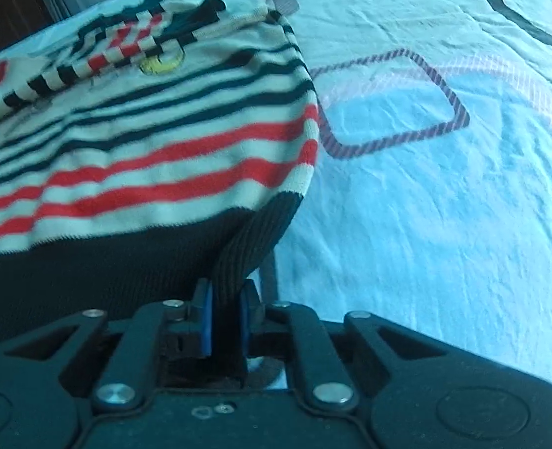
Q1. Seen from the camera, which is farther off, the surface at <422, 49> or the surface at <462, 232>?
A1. The surface at <422, 49> is further.

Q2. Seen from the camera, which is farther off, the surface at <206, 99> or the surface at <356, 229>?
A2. The surface at <206, 99> is further.

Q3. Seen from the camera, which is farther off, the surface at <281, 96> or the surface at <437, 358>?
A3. The surface at <281, 96> is further.

